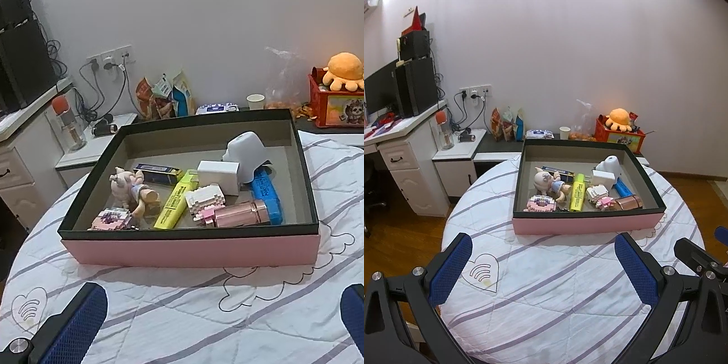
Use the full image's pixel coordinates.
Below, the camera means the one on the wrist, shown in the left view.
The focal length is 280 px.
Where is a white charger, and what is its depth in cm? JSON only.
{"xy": [220, 174], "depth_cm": 33.5}
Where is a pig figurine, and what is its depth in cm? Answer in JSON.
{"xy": [129, 186], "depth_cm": 34.6}
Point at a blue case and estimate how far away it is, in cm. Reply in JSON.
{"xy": [269, 192], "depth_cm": 33.3}
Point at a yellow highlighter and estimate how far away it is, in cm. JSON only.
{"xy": [177, 200], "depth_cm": 34.8}
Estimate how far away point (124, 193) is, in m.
0.346
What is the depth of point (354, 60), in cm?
87.9
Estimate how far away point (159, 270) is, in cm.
29.7
